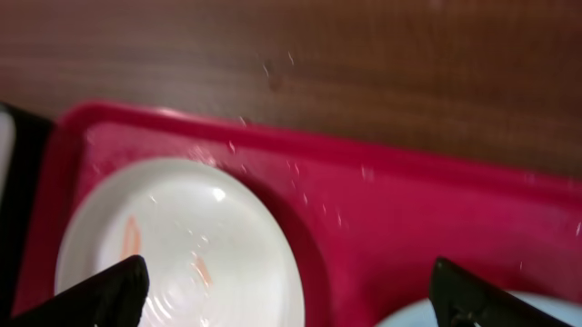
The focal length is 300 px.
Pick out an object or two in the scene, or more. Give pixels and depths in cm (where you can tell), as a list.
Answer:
- white plate [182,245]: 21.2 cm
- red tray [437,226]: 17.5 cm
- blue plate [566,312]

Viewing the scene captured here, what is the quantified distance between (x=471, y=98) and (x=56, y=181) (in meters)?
0.308

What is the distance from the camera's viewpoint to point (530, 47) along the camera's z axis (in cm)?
17.2

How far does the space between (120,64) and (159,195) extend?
0.115 m

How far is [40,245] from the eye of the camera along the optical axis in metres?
0.234

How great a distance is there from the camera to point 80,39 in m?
0.252

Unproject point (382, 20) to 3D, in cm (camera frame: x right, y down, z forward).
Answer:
(6.2, -9.4, 19.3)

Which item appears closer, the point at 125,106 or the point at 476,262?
the point at 476,262

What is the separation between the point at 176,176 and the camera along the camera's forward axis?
8.23 inches

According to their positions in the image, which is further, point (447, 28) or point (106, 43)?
point (106, 43)

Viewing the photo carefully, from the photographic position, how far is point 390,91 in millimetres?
189

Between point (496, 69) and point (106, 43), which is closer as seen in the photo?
point (496, 69)

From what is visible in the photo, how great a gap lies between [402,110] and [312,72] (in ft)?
0.212

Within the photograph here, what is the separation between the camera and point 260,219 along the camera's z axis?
0.633 ft

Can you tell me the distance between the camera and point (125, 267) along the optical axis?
83mm

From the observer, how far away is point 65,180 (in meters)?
0.239

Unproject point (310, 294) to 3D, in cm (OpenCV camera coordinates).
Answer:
(1.4, 8.5, 19.0)

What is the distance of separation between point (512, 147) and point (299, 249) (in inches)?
5.57
